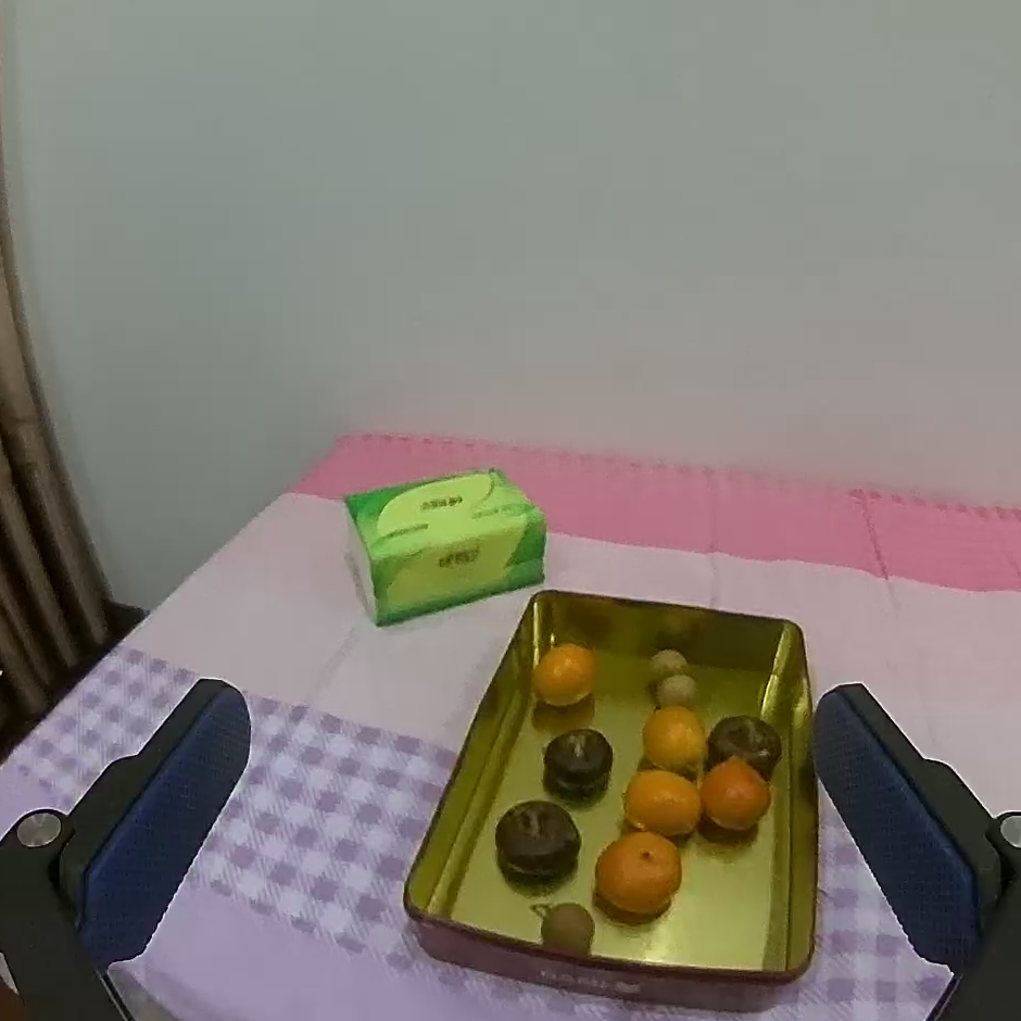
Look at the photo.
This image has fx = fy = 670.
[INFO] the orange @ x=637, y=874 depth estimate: 0.26m
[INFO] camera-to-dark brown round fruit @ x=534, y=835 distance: 0.29m
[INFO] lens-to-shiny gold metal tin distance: 0.26m
